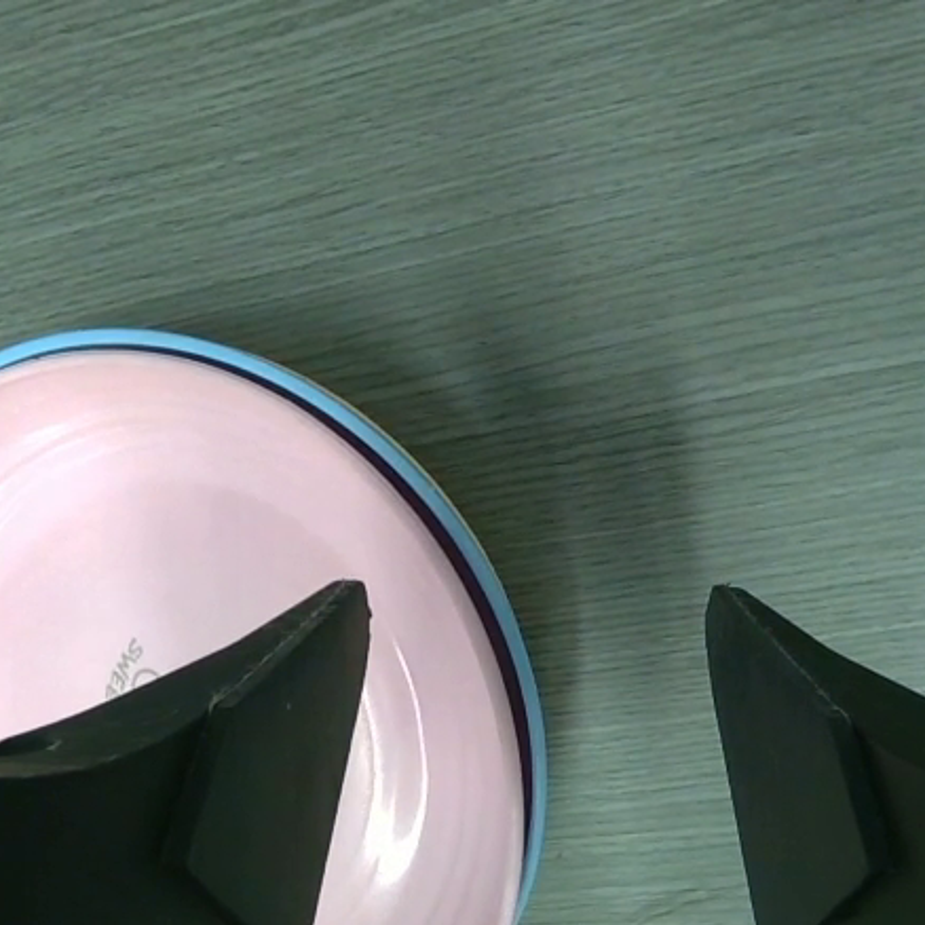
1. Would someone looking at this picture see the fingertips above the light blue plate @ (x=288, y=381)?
No
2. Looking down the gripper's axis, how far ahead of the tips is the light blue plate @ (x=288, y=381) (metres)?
0.05 m
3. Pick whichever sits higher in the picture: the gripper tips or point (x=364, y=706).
The gripper tips
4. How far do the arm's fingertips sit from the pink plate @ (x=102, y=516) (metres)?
0.13 m
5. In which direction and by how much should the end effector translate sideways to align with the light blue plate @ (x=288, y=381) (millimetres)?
Left: 52 mm
